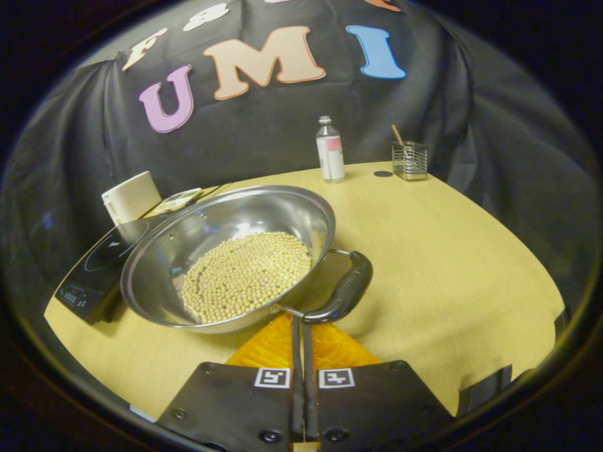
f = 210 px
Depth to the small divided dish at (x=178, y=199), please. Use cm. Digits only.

60.8

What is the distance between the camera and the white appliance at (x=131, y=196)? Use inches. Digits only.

20.8

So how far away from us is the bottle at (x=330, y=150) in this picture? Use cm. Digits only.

45.6

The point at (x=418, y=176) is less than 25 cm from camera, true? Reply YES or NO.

NO

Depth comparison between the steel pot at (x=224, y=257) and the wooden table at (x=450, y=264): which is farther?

steel pot

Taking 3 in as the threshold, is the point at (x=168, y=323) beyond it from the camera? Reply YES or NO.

YES

